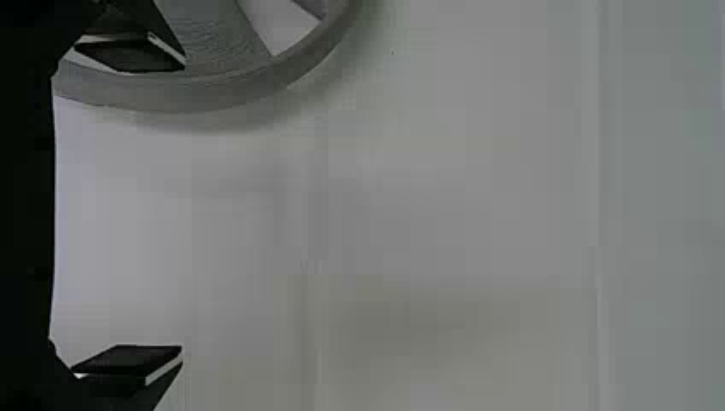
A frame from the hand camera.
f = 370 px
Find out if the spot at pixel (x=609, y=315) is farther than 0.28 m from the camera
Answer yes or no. yes
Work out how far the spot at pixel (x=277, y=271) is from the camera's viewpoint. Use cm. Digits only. 26.9
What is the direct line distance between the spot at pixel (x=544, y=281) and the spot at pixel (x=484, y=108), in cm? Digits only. 16.5
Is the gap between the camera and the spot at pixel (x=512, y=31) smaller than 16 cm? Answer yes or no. no
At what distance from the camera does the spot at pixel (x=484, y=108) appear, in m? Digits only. 0.322
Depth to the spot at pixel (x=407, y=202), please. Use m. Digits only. 0.298
